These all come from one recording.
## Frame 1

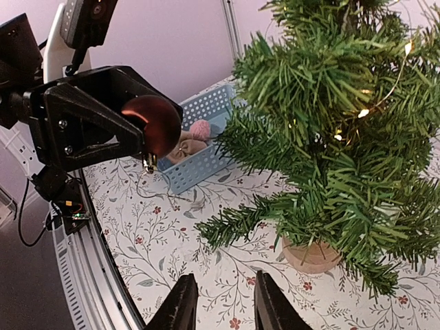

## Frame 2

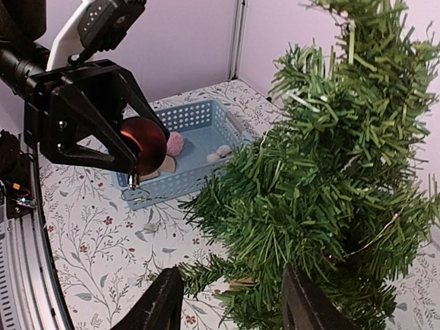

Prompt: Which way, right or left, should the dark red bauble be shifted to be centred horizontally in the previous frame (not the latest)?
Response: right

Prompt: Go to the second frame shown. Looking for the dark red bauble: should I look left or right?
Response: left

